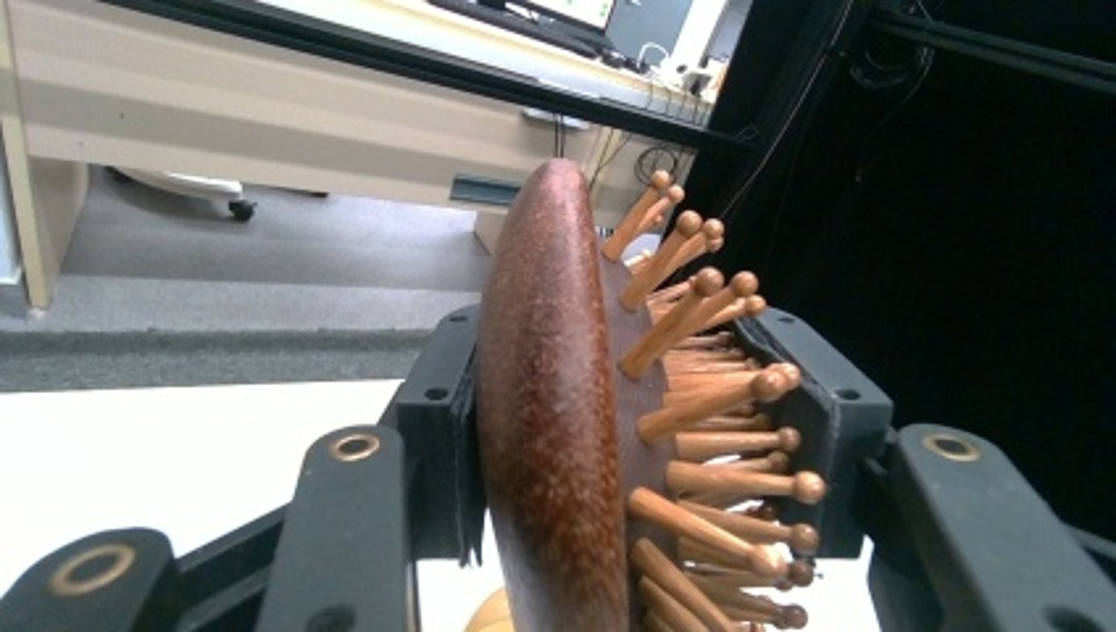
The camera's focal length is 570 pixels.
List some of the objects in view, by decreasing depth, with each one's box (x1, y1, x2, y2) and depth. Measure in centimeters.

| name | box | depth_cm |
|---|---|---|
| office chair base | [108, 166, 255, 221] | 164.5 |
| wooden desk | [0, 0, 650, 308] | 98.7 |

